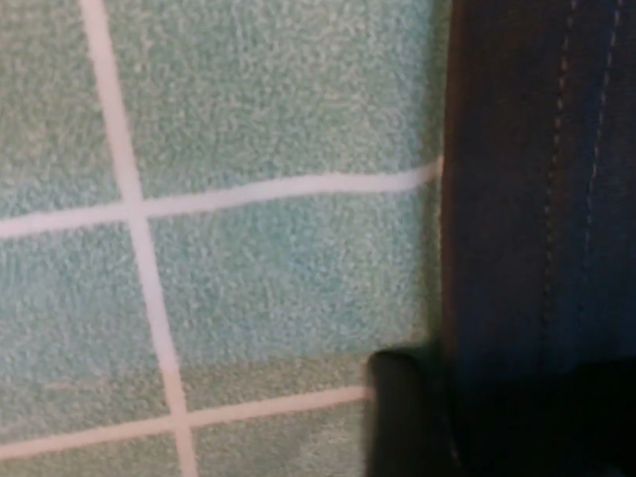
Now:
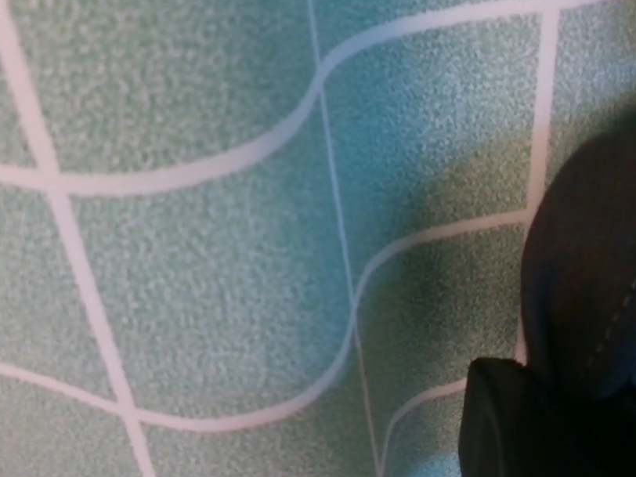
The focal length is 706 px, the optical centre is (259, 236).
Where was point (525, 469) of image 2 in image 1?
on the gripper
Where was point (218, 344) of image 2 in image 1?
out of view
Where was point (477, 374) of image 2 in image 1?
on the gripper
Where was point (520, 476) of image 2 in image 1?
on the gripper
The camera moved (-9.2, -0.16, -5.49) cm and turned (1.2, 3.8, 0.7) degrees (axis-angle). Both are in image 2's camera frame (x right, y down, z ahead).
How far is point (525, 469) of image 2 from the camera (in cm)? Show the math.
In image 1: it moves with the camera, so can't triangulate
Depth ≈ 8.7 cm
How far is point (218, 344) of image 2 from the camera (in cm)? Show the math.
In image 1: out of view, so can't triangulate
Depth ≈ 11.2 cm
